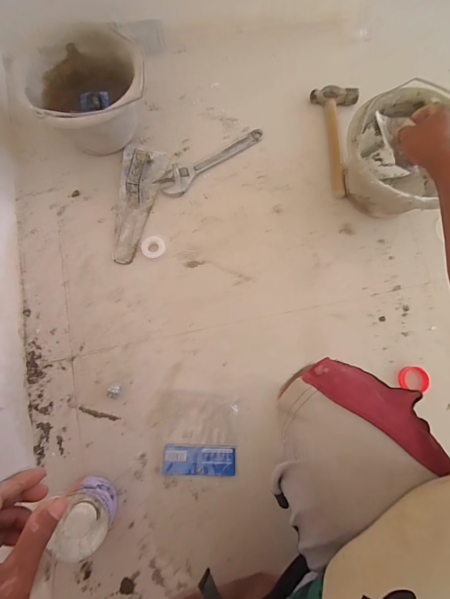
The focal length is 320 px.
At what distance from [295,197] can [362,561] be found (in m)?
0.693

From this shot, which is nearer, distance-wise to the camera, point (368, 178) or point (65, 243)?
point (368, 178)

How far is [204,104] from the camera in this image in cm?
82.1

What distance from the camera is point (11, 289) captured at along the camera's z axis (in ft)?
2.149

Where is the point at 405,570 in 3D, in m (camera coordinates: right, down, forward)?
(0.112, 0.168, 0.199)

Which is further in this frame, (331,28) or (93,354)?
(331,28)

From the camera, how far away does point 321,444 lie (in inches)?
9.39

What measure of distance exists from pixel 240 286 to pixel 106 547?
0.556 meters

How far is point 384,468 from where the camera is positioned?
0.225m

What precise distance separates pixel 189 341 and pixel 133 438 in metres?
0.216

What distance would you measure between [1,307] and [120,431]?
1.076 feet

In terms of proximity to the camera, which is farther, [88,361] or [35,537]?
[88,361]

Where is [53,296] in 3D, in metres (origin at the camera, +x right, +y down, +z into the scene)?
(-0.369, -0.006, 0.691)

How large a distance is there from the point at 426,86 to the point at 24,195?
34.82 inches

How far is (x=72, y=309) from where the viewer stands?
0.686 meters

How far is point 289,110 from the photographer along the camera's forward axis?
82.2 cm

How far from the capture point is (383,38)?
84.2 centimetres

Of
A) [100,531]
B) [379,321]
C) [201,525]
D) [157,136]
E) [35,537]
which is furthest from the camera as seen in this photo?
[157,136]

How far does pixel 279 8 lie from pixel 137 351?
0.964 m

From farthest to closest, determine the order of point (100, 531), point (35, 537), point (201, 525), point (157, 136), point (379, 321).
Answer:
point (157, 136) → point (379, 321) → point (201, 525) → point (100, 531) → point (35, 537)

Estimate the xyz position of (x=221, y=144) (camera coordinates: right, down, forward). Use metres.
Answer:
(-0.008, -0.384, 0.793)

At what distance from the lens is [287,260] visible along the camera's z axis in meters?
0.718

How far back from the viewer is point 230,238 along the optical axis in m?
0.738
